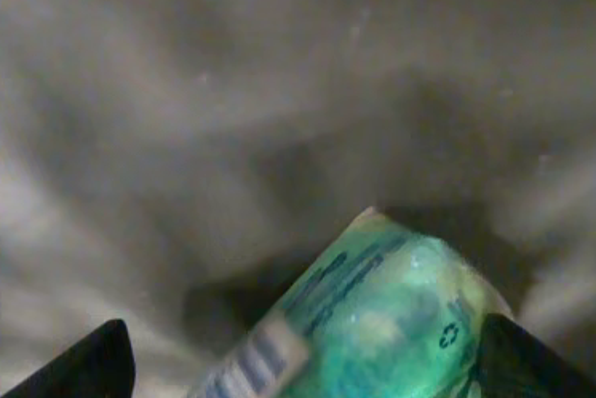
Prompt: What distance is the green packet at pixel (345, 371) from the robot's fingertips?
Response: Roughly 15 millimeters.

